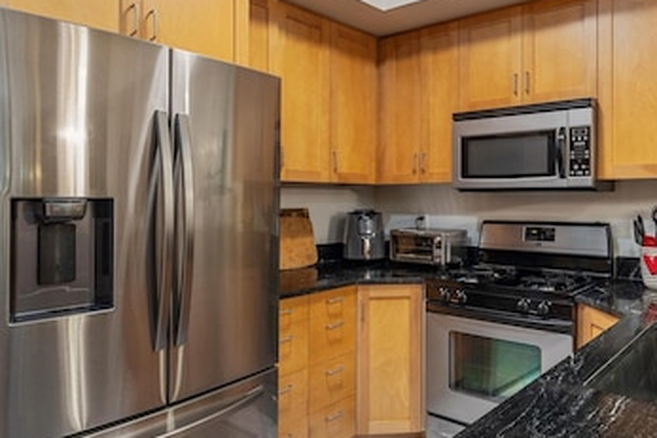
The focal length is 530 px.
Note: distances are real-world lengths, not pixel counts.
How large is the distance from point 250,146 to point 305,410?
1.32m

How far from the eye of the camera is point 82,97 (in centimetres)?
154

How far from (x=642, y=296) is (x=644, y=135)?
71 cm

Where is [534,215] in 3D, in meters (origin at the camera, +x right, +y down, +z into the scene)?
(1.18, -0.02, 2.86)

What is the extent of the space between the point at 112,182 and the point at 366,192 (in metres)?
2.17

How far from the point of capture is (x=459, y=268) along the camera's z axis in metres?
2.94

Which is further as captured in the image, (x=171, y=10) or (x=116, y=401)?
(x=171, y=10)

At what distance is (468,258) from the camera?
3088 mm

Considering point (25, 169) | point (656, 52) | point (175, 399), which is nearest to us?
point (25, 169)

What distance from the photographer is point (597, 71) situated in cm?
230

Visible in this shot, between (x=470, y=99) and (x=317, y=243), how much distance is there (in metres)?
1.26

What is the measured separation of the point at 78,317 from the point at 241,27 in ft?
4.13

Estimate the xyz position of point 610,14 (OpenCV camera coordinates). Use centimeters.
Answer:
(130, -94, 225)

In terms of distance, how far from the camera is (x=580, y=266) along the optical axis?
2618 mm

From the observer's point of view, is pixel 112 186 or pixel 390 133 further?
pixel 390 133

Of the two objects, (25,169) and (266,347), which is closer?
(25,169)

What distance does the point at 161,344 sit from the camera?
1.71m

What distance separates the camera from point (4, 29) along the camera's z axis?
1.42 metres

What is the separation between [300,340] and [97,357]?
1.07 metres

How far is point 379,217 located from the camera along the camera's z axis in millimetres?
3292

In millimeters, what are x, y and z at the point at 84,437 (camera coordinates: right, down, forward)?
(-649, 590, 1590)

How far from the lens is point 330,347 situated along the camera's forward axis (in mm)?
2650

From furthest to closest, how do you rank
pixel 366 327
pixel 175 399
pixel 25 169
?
1. pixel 366 327
2. pixel 175 399
3. pixel 25 169
